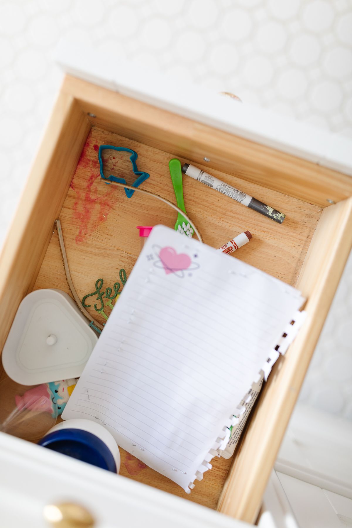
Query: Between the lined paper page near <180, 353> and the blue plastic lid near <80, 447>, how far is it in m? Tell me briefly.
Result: 0.13 metres or so.
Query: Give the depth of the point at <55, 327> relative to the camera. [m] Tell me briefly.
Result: 0.53 metres, roughly.
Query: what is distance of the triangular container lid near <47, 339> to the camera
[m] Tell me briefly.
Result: Maybe 0.52 metres.
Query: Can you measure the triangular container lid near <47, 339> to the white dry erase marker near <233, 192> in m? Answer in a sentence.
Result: The distance is about 0.25 metres.
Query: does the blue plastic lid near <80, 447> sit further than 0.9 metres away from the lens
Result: no
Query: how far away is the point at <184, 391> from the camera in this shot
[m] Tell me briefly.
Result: Roughly 0.47 metres.
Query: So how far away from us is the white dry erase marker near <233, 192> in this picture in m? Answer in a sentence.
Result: I'd estimate 0.53 metres.
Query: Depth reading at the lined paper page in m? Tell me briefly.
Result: 0.47 metres.
